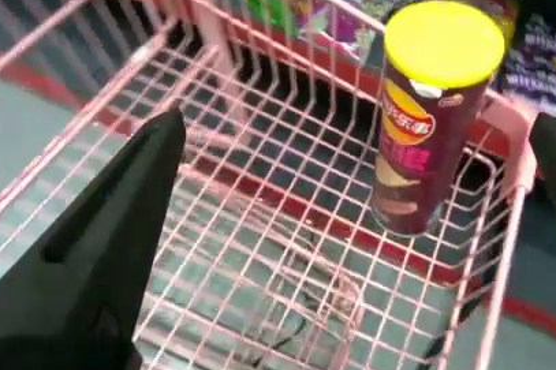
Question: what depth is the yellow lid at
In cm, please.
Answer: 26.2 cm.

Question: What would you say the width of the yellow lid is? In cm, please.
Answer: 6.7 cm.

